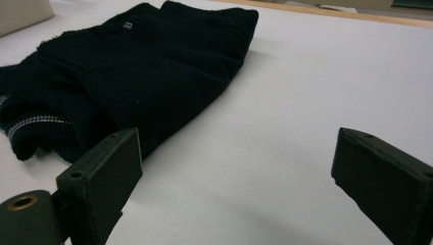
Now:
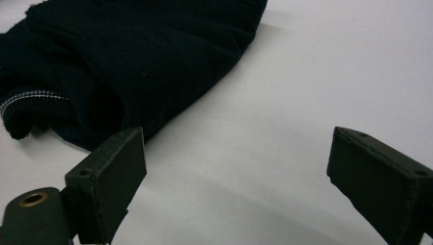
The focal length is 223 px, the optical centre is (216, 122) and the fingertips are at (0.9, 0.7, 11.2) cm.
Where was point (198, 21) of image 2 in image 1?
[190, 51]
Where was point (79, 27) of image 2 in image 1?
[83, 59]
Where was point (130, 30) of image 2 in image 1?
[127, 61]
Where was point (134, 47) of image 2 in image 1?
[130, 76]
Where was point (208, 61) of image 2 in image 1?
[199, 87]
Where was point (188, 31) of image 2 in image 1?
[180, 60]
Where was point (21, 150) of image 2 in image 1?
[25, 171]
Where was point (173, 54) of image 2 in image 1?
[165, 82]
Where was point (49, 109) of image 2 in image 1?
[53, 132]
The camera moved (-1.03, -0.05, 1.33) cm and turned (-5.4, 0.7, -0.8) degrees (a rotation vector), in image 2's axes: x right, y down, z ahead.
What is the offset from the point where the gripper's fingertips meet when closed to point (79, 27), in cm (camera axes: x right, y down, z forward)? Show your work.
Match in image 1: (83, 59)
Lens distortion: small
Corrected for the turn = (83, 59) rotated by (5.4, -0.7, 0.8) degrees = (76, 33)
Disparity in y = 33 − 27 = 6 px, too small to triangulate
Estimated depth ≈ 13.9 cm
Right of the camera = (x − centre x) × depth ÷ focal length = (79 − 216) × 13.9 ÷ 223 = -8.5 cm
Down from the camera = (y − centre y) × depth ÷ focal length = (27 − 122) × 13.9 ÷ 223 = -5.9 cm
Offset = (right, down, depth) − fingertips = (-8.5, -5.9, 13.9) − (0.9, 0.7, 11.2) = (-9.4, -6.6, 2.7) cm
Is that point where the fingertips would close? no
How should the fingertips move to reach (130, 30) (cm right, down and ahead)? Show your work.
Match in image 1: (127, 61)
Lens distortion: small
Corrected for the turn = (127, 61) rotated by (5.4, -0.7, 0.8) degrees = (122, 36)
Disparity in x = 122 − 130 = -8 px, too small to triangulate
Estimated depth ≈ 15.0 cm
Right of the camera = (x − centre x) × depth ÷ focal length = (130 − 216) × 15.0 ÷ 223 = -5.8 cm
Down from the camera = (y − centre y) × depth ÷ focal length = (30 − 122) × 15.0 ÷ 223 = -6.2 cm
Offset = (right, down, depth) − fingertips = (-5.8, -6.2, 15.0) − (0.9, 0.7, 11.2) = (-6.7, -6.9, 3.8) cm
Is that point where the fingertips would close? no
